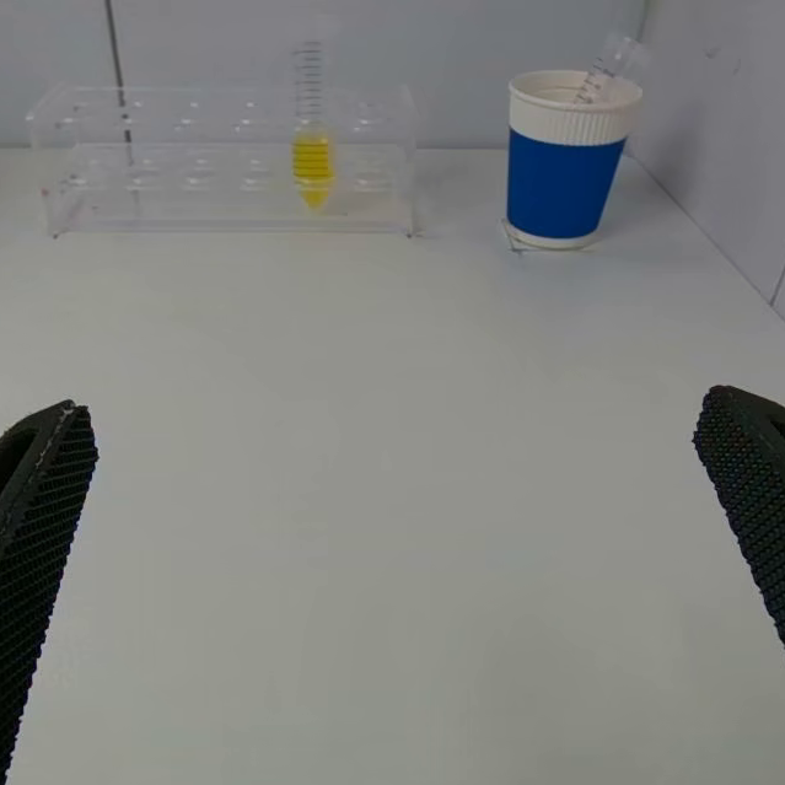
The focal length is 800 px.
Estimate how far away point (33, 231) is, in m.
0.52
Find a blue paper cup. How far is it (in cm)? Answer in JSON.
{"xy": [565, 133], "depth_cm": 45.3}
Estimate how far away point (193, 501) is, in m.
0.32
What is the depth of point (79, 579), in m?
0.29
